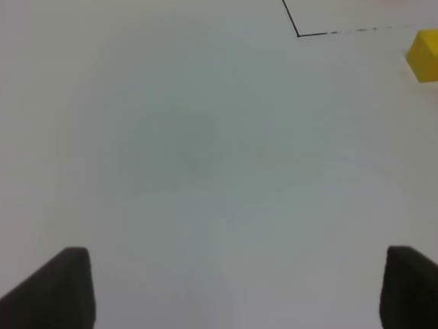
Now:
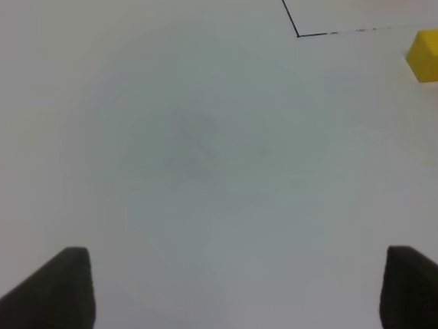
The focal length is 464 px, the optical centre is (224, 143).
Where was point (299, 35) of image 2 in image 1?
[298, 35]
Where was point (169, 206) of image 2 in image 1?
[168, 206]
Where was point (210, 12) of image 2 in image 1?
[210, 12]
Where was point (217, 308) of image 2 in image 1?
[217, 308]
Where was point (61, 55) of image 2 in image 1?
[61, 55]
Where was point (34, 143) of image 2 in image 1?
[33, 143]
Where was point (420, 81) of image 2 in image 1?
[420, 81]
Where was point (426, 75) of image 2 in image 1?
[427, 75]
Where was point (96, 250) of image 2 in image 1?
[95, 249]
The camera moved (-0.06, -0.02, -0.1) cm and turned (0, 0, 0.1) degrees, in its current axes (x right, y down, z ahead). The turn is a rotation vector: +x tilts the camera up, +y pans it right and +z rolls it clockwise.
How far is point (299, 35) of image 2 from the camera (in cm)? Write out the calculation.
In image 1: (298, 35)
Lens distortion: small
With the camera's turn undone = (298, 35) rotated by (0, 0, -0.1) degrees = (298, 35)
Disparity in x = 298 - 299 = -1 px, too small to triangulate
Estimated depth ~ 54.7 cm
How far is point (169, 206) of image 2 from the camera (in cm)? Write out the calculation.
In image 1: (168, 206)
Lens distortion: small
With the camera's turn undone = (168, 206) rotated by (0, 0, -0.1) degrees = (168, 206)
Disparity in x = 168 - 169 = -1 px, too small to triangulate
Estimated depth ~ 40.3 cm
